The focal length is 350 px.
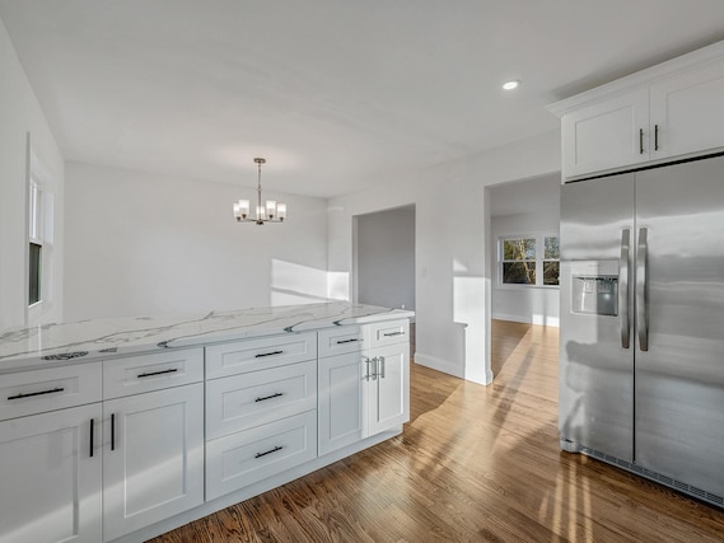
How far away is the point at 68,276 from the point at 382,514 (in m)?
4.53

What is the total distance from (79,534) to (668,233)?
3190mm

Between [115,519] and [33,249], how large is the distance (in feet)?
8.90

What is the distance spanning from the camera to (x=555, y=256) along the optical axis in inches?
302

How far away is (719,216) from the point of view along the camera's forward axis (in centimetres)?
182

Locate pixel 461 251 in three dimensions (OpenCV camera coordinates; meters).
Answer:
(1.15, -0.24, 4.10)

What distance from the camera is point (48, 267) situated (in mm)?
3554

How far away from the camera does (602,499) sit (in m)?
1.95

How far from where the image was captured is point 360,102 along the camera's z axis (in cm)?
275

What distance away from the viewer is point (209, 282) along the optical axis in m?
5.26

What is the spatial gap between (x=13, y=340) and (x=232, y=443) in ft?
3.74

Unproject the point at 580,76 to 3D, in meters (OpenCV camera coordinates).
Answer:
(1.46, -1.30, 2.35)

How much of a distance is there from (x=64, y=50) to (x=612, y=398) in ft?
12.9

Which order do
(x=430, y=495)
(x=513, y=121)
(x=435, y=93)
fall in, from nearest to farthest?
(x=430, y=495)
(x=435, y=93)
(x=513, y=121)

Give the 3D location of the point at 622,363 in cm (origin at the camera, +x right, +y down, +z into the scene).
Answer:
(160, 56, 216)

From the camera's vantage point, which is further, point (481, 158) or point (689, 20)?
point (481, 158)

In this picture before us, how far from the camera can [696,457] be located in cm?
190

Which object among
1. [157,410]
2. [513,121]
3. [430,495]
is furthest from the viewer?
[513,121]

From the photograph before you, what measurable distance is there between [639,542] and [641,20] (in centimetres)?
256

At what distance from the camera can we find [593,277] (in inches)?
90.3

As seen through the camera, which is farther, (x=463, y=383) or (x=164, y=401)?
(x=463, y=383)

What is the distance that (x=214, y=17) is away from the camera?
5.97 feet
